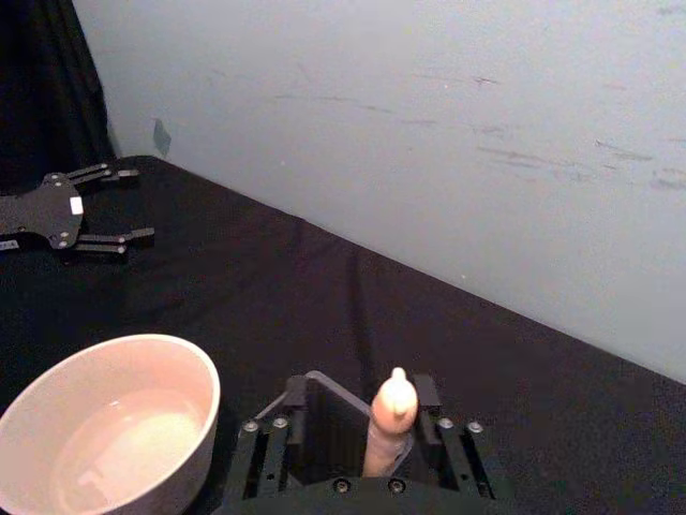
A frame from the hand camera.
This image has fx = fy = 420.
camera distance: the spot at pixel (x=508, y=253) less than the spot at pixel (x=295, y=407)?
[1] No
[2] Yes
=> 1
What's the distance from my viewpoint to the spot at pixel (x=97, y=455)?
[1] 30 centimeters
[2] 47 centimeters
=> 1
Using depth, how far is the spot at pixel (x=330, y=27) from the spot at pixel (x=512, y=52)?
[1] 7 centimeters
[2] 12 centimeters
[3] 20 centimeters
[4] 4 centimeters
=> 3
How do the spot at pixel (x=512, y=52) and the spot at pixel (x=515, y=244) compare, which is closer to the camera?
[1] the spot at pixel (x=512, y=52)
[2] the spot at pixel (x=515, y=244)
=> 1
which is deeper the spot at pixel (x=54, y=473) or the spot at pixel (x=330, y=27)
[1] the spot at pixel (x=54, y=473)
[2] the spot at pixel (x=330, y=27)
=> 2
Quick check: how far is the spot at pixel (x=515, y=244) from the spot at pixel (x=54, y=473)?
[1] 179 centimeters
[2] 87 centimeters
[3] 370 centimeters
[4] 42 centimeters
=> 4
Based on this photo, what's the distance between the spot at pixel (x=97, y=455) and the spot at pixel (x=295, y=407)?
[1] 38 centimeters
[2] 24 centimeters
=> 2
